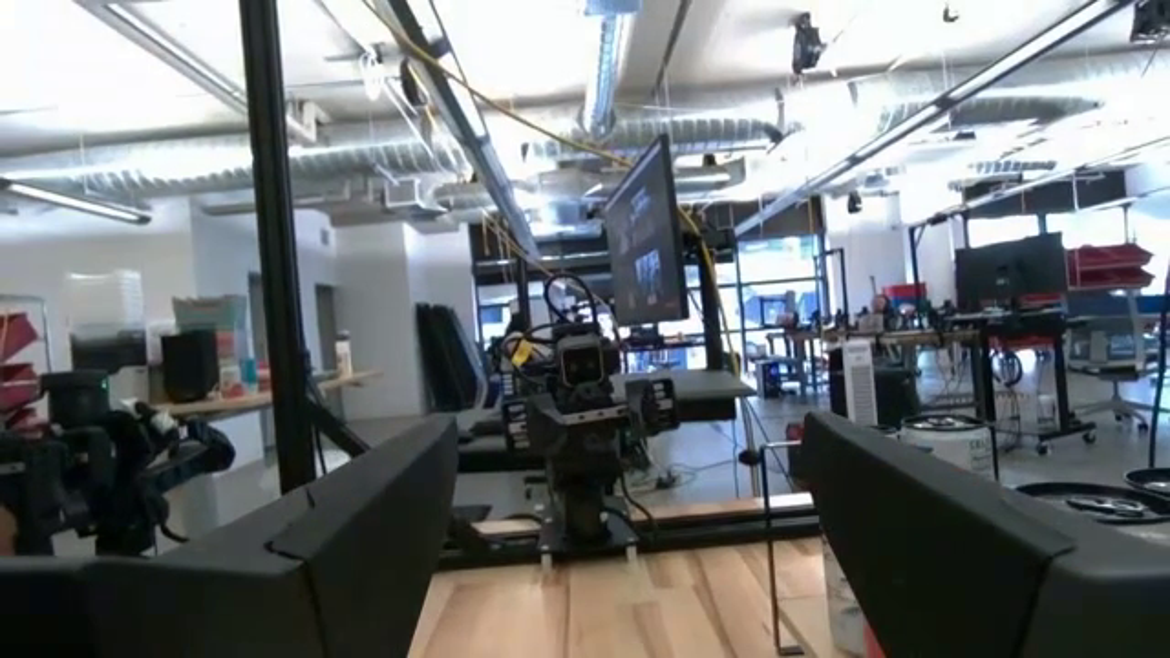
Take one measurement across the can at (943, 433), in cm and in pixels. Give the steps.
True size ~ 6.4 cm
Edge pixels: (906, 418), (991, 452)
Apparent size = sqrt((991 - 906)**2 + (452 - 418)**2) = 92 px
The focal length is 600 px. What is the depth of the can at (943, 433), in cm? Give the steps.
Depth = focal length * true size / apparent size = 600 * 6.4 / 92 = 41.7 cm
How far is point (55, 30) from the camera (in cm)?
286.2
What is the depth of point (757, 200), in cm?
507.6
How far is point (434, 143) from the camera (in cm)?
397.6
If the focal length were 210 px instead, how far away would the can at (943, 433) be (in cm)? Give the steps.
Depth = focal length * true size / apparent size = 210 * 6.4 / 92 = 14.6 cm
